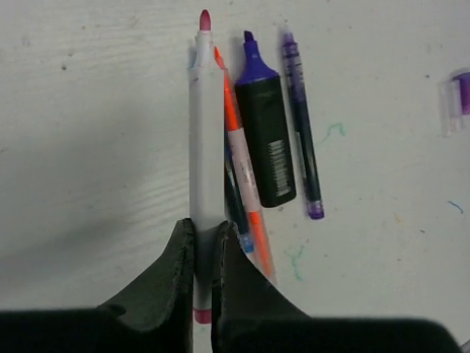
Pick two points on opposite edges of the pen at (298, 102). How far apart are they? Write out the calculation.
True size ≈ 11.8 cm
Edges: (286, 26), (317, 219)
Apparent size = sqrt((317 - 286)^2 + (219 - 26)^2) = 195 px
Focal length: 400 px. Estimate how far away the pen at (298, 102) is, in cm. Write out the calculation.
Distance = focal length * true size / apparent size = 400 * 11.8 / 195 = 24.2 cm
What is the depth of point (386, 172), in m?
0.286
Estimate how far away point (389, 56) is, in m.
0.275
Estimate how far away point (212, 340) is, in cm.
4.1
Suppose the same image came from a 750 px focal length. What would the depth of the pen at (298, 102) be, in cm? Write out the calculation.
Distance = focal length * true size / apparent size = 750 * 11.8 / 195 = 45.4 cm
